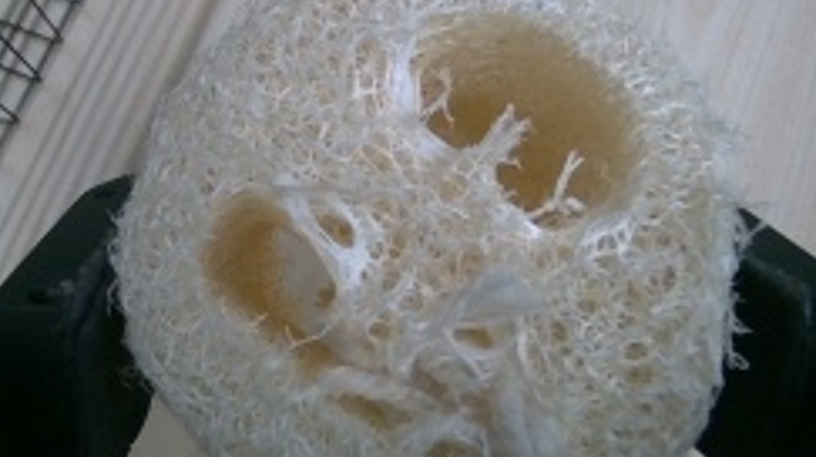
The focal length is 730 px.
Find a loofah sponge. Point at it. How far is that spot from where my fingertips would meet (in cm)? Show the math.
Where the fingertips would meet: pixel (394, 223), depth ~ 11.4 cm
Loofah sponge: pixel (428, 250), depth ~ 6.6 cm
Ahead = object depth - fingertip depth = 6.6 - 11.4 = -4.8 cm
Right of the fingertips ~ -0.1 cm
Down from the fingertips ~ -0.1 cm
Distance = sqrt(ahead**2 + right**2 + down**2) = sqrt((-4.8)**2 + (-0.1)**2 + (-0.1)**2) = 4.8 cm
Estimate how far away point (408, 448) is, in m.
0.062
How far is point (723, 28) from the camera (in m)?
0.227
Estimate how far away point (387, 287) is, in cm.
6.6
